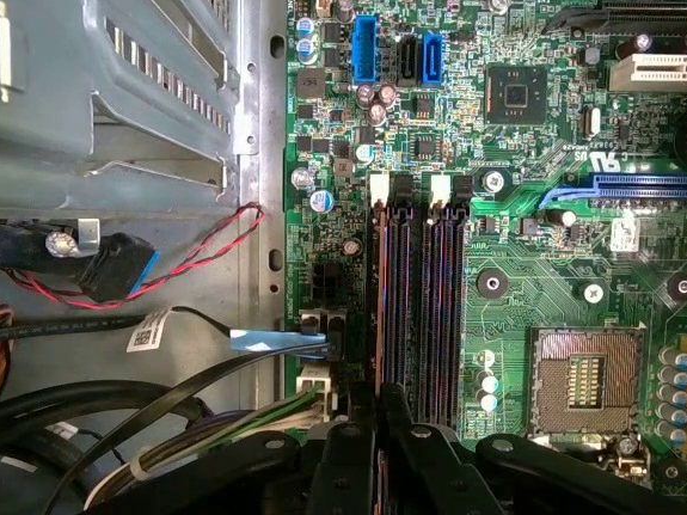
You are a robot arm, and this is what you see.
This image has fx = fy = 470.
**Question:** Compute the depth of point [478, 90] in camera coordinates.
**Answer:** about 17.6 cm

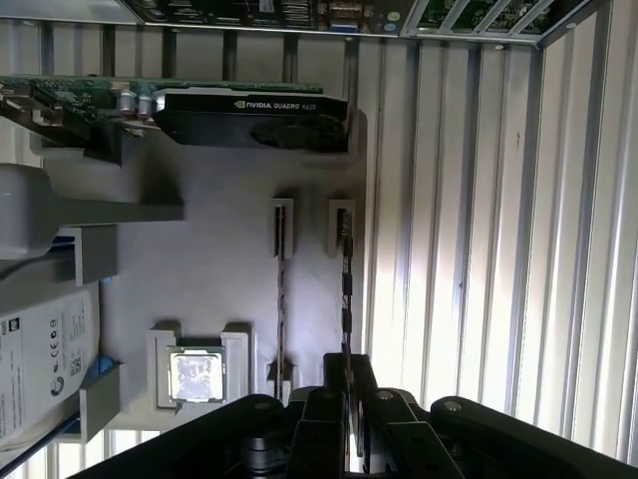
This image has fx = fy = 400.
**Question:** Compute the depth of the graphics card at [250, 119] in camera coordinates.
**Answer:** about 18.0 cm

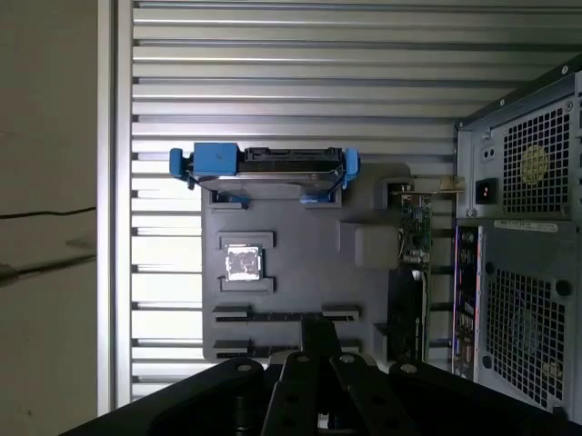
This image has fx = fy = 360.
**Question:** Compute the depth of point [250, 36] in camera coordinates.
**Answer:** about 37.5 cm

